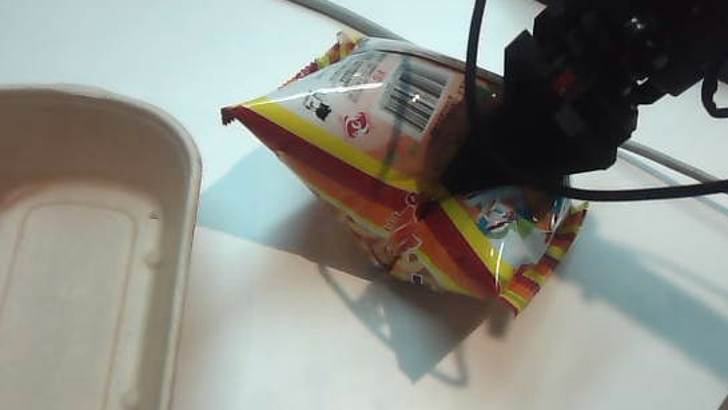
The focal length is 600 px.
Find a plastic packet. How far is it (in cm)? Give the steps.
Position in the image: (366, 124)
Opposite edges: (311, 64), (544, 281)
Span in the image = √((544 - 311)² + (281 - 64)²) = 318 px
Actual span ≈ 14.8 cm
Depth = focal length × actual span / span in the image = 600 × 14.8 / 318 = 27.9 cm
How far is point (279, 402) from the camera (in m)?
0.29
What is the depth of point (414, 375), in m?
0.31
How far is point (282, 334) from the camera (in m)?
0.30
